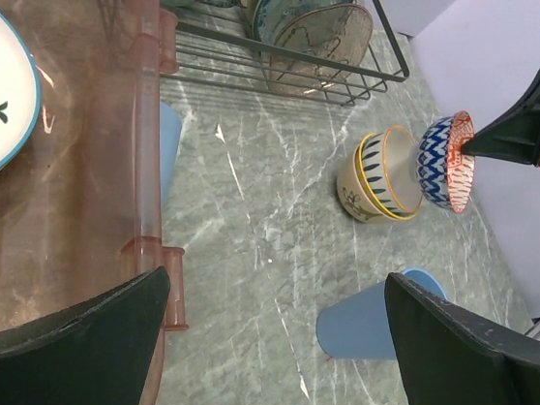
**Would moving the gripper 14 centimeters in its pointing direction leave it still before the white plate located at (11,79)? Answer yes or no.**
yes

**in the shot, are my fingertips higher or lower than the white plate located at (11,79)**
lower

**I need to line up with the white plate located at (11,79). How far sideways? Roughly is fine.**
left: 21 centimeters

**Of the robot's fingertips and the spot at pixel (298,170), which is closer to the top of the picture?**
the spot at pixel (298,170)

